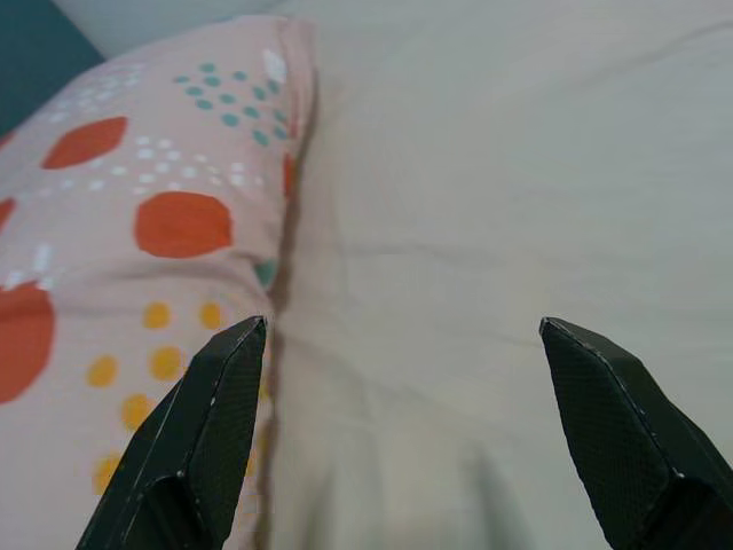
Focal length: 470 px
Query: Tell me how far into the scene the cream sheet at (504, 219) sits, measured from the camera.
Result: 32.6 centimetres
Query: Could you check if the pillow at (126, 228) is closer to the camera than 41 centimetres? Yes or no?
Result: yes
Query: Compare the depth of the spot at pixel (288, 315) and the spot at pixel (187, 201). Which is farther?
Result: the spot at pixel (288, 315)
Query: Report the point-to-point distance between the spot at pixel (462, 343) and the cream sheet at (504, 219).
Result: 10.4 centimetres
